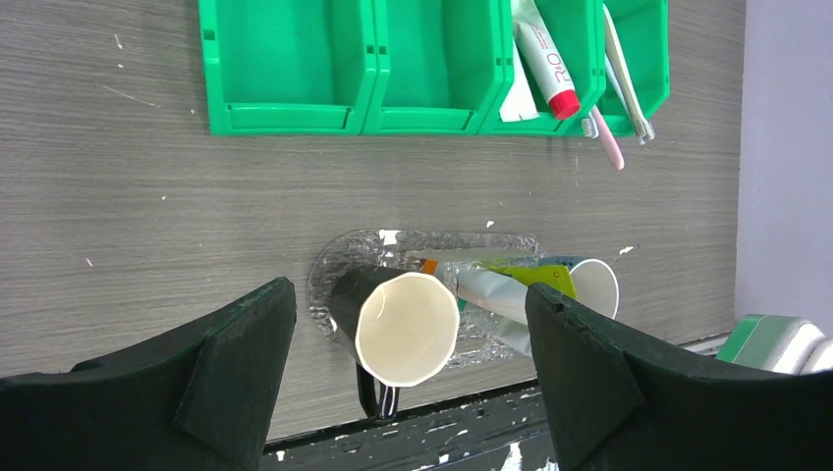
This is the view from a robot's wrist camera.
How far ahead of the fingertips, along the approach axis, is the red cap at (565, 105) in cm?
Around 29.6 cm
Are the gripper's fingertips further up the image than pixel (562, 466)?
Yes
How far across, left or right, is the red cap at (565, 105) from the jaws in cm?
15.4 cm right
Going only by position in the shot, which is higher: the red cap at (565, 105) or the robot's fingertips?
The red cap at (565, 105)
